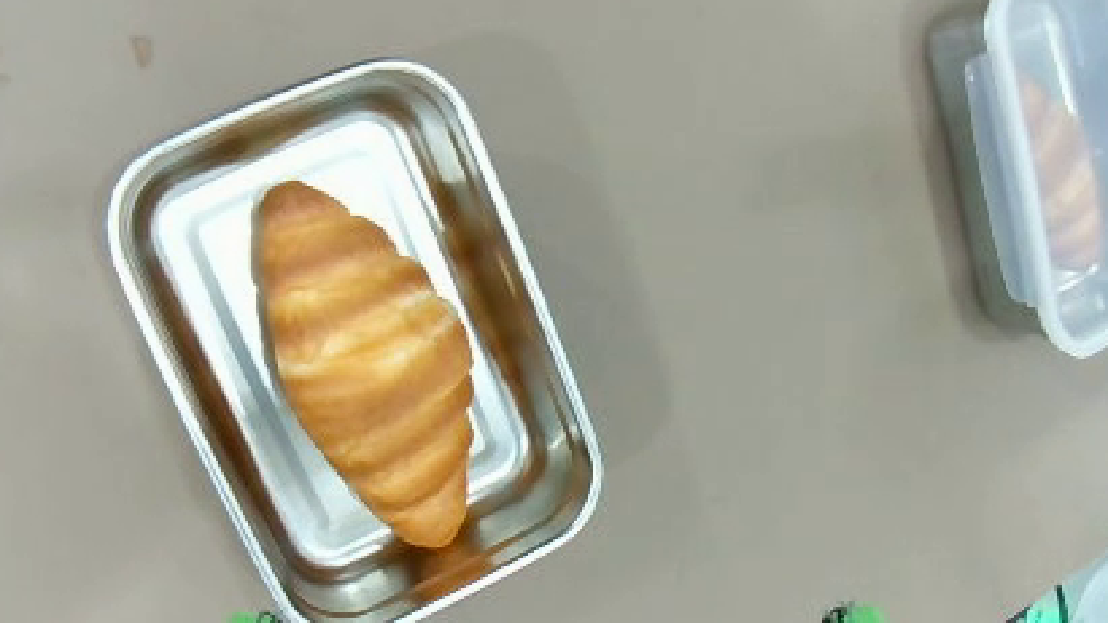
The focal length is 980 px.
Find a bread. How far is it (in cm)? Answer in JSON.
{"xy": [370, 349], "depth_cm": 32.9}
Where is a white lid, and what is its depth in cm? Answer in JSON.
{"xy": [1066, 84], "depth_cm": 47.4}
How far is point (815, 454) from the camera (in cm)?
45.2
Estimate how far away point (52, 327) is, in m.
0.333
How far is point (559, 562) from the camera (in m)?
0.415
